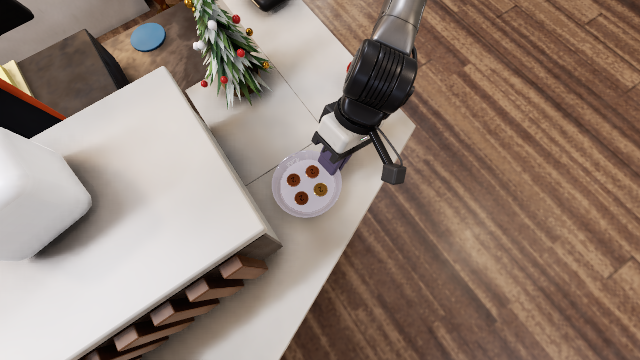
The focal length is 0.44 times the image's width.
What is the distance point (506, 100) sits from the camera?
1.572 m

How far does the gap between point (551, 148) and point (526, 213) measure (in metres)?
0.380

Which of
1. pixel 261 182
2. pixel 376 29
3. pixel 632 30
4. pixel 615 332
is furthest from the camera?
pixel 632 30

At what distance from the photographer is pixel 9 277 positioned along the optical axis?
0.336m

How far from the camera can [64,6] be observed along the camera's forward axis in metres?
1.630

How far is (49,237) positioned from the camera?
329 millimetres

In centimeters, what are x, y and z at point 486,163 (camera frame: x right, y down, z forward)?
(82.8, -8.2, 146.8)

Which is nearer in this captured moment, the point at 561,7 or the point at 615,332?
the point at 615,332

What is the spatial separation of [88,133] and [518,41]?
6.798 feet

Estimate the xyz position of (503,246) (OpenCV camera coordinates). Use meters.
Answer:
(0.834, 0.302, 1.340)

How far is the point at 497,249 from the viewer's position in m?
1.337

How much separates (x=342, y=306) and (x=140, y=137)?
1.145 meters

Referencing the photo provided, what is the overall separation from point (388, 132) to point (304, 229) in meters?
0.235

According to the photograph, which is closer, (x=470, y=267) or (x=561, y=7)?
(x=470, y=267)

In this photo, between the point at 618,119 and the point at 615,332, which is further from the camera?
the point at 618,119

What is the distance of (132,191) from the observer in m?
0.362

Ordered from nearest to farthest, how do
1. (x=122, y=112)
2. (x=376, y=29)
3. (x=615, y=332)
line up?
(x=376, y=29), (x=122, y=112), (x=615, y=332)

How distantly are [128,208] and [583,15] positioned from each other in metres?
2.447

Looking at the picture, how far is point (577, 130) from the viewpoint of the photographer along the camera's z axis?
1499 millimetres

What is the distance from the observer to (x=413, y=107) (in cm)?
158.6

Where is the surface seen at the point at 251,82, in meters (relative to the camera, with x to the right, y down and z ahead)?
(-0.127, -0.180, 0.546)

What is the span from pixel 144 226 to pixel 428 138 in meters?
1.432

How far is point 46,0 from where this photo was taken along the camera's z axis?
156.6 centimetres
